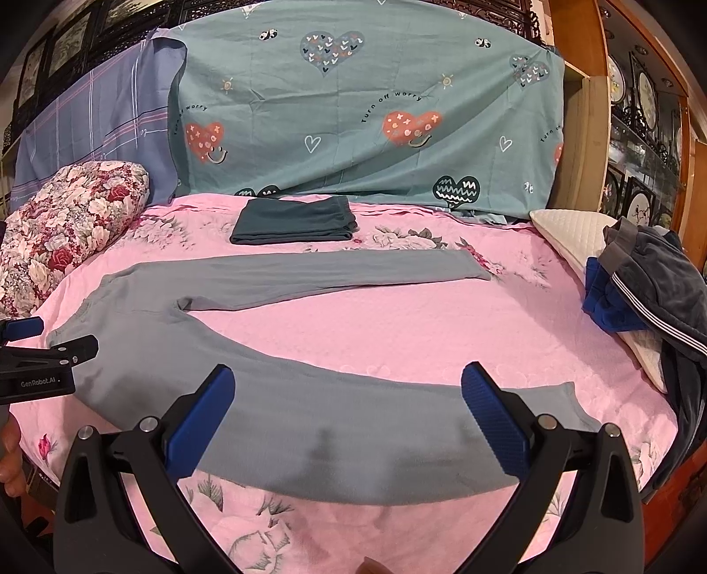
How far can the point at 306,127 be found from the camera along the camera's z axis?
627mm

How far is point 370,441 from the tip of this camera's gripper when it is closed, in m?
0.111

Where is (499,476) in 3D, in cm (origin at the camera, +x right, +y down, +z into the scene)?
(12.2, 15.3, 15.6)

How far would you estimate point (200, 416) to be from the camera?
0.073m

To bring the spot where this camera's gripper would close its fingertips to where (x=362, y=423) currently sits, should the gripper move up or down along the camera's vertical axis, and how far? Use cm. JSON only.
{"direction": "down", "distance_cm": 7.9}

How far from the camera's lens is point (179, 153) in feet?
2.173

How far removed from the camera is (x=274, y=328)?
32.0 centimetres

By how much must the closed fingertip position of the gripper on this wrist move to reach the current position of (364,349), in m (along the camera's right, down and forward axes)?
(0.016, 0.032, 0.170)

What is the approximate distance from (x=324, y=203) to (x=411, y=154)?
0.291m

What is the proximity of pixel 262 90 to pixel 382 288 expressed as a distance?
623 millimetres

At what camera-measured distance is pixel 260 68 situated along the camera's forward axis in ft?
1.727

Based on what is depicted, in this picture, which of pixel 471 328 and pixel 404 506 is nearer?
pixel 404 506

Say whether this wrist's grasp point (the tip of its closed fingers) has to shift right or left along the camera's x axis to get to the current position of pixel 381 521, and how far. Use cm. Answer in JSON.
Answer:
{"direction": "right", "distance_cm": 2.0}

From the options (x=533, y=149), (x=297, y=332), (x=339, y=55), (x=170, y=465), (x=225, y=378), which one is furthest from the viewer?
(x=533, y=149)

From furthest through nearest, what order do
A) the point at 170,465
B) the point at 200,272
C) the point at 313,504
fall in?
the point at 200,272
the point at 313,504
the point at 170,465

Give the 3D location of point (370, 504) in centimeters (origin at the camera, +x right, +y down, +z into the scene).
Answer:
(1.4, 15.2, 14.6)

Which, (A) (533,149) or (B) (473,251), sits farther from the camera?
(A) (533,149)

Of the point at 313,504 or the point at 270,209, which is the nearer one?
the point at 313,504

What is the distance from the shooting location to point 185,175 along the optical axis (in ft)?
2.337

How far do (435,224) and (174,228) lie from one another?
0.664 meters

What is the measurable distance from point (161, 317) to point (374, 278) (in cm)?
32.4

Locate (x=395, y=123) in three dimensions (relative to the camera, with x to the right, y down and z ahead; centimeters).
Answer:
(11.8, -42.5, 60.6)

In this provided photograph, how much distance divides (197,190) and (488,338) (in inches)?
35.14

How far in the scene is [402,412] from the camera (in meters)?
0.222

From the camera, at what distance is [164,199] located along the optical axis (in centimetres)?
65.6

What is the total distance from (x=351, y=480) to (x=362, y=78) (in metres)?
0.790

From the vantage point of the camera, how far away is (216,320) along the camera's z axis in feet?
1.065
